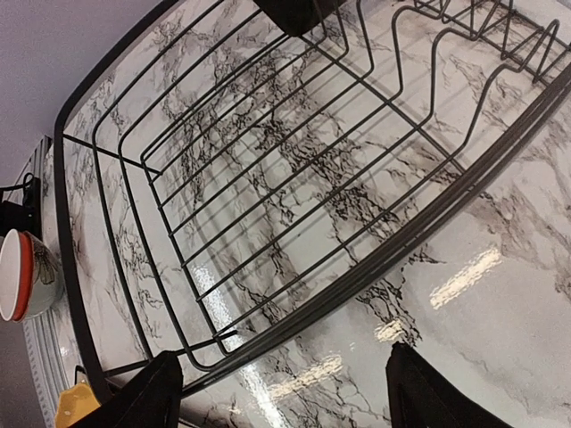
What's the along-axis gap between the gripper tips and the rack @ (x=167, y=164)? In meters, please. The rack @ (x=167, y=164) is 0.221 meters ahead.
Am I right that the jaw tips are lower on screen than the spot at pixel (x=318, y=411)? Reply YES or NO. NO.
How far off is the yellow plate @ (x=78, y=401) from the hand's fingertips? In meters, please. I estimate 0.281 meters.
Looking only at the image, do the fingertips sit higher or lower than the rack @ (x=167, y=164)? In the image, the fingertips appear lower than the rack @ (x=167, y=164).
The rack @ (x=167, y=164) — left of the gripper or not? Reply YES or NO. YES
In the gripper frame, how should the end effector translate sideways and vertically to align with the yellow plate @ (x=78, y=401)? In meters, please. It's 0.205 meters left and 0.184 meters down.
